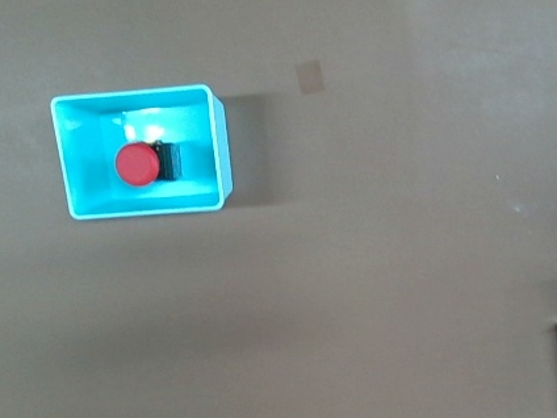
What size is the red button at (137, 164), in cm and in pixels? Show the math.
Real size ≈ 3.8 cm
Endpoints: (116, 164), (159, 164)
Size in pixels = 159 - 116 = 43 px
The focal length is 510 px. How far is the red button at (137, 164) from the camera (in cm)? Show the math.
Depth = focal length * real size / size in pixels = 510 * 3.8 / 43 = 45.1 cm
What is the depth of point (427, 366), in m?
0.559
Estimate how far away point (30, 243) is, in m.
0.545
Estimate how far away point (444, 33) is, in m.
0.484
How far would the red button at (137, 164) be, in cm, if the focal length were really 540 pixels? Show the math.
Depth = focal length * real size / size in pixels = 540 * 3.8 / 43 = 47.7 cm
